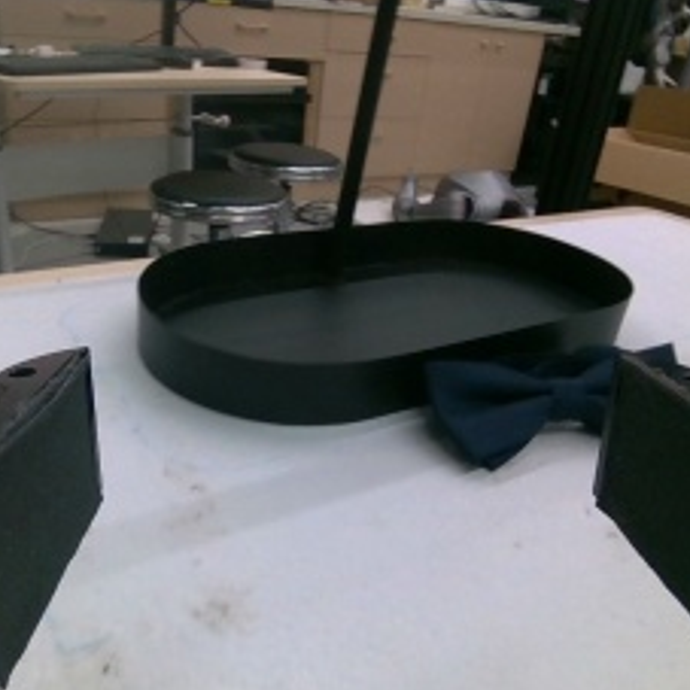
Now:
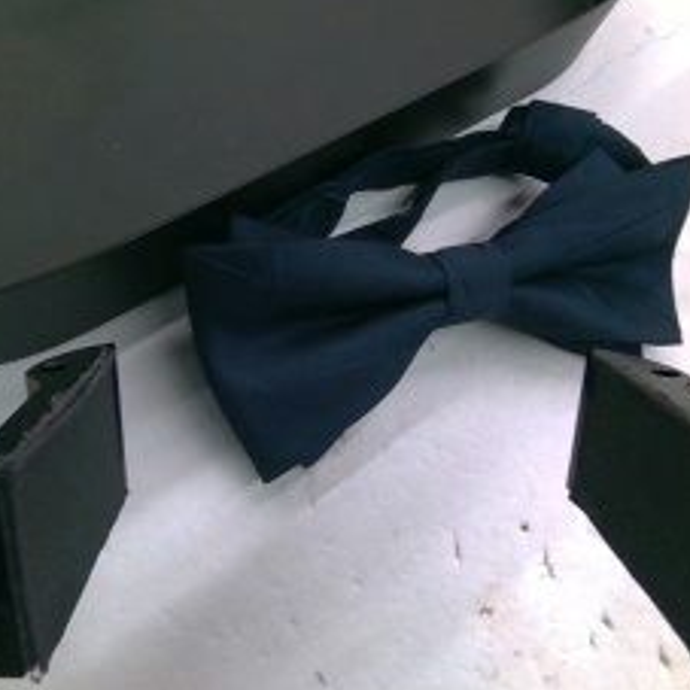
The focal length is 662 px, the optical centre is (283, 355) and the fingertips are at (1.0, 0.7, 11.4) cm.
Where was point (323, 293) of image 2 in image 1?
[489, 383]
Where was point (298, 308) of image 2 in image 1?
[477, 390]
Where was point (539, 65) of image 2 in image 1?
[588, 331]
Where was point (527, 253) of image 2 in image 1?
[591, 379]
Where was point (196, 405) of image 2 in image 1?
[428, 446]
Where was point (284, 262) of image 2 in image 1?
[469, 370]
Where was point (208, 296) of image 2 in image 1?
[435, 382]
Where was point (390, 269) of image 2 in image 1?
[520, 378]
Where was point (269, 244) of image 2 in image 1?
[462, 364]
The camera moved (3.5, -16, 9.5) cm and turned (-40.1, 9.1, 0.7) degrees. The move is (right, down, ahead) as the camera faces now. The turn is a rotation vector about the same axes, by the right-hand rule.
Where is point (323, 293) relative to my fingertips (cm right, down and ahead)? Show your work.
In image 1: (489, 383)
Lens distortion: small
With the camera's turn undone = (489, 383) rotated by (40.1, -9.1, -0.7) degrees = (408, -149)
Disparity in y = -149 − 293 = -442 px
Pixels from centre = -149 − 355 = -504 px
Depth = (focal length × move down − pixels from centre × move ahead) ÷ disparity = (662 × (-16) − (-504) × 9.5) ÷ (-442) = (-10592 − (-4788)) ÷ (-442) = -5804 ÷ (-442) = 13.1 cm
Right of the camera = (x − centre x) × depth ÷ focal length = (323 − 283) × 13.1 ÷ 662 = 0.8 cm
Down from the camera = (y − centre y) × depth ÷ focal length = (293 − 355) × 13.1 ÷ 662 = -1.2 cm
Offset = (right, down, depth) − fingertips = (0.8, -1.2, 13.1) − (1.0, 0.7, 11.4) = (-0.2, -1.9, 1.7) cm
Is that point where the fingertips would close? no
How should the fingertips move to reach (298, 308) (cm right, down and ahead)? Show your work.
In image 1: (477, 390)
Lens distortion: small
With the camera's turn undone = (477, 390) rotated by (40.1, -9.1, -0.7) degrees = (393, -139)
Disparity in y = -139 − 308 = -447 px
Pixels from centre = -139 − 355 = -494 px
Depth = (focal length × move down − pixels from centre × move ahead) ÷ disparity = (662 × (-16) − (-494) × 9.5) ÷ (-447) = (-10592 − (-4693)) ÷ (-447) = -5899 ÷ (-447) = 13.2 cm
Right of the camera = (x − centre x) × depth ÷ focal length = (298 − 283) × 13.2 ÷ 662 = 0.3 cm
Down from the camera = (y − centre y) × depth ÷ focal length = (308 − 355) × 13.2 ÷ 662 = -0.9 cm
Offset = (right, down, depth) − fingertips = (0.3, -0.9, 13.2) − (1.0, 0.7, 11.4) = (-0.7, -1.6, 1.8) cm
Is that point where the fingertips would close? no
